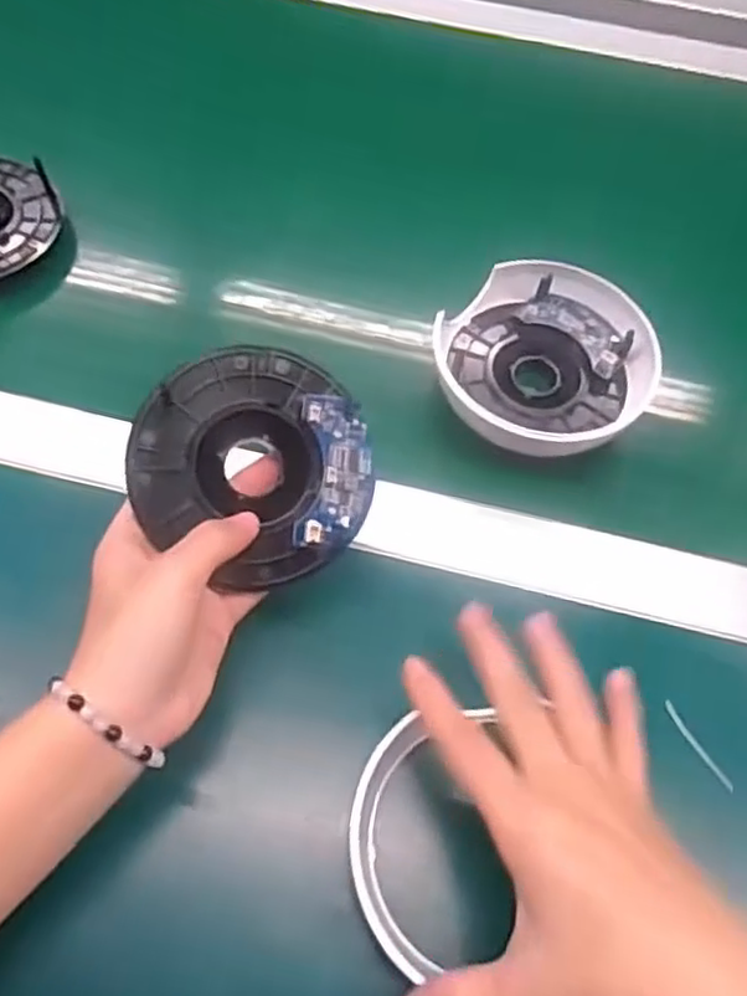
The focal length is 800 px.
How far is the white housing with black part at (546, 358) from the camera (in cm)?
43.5
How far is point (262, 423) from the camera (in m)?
0.338
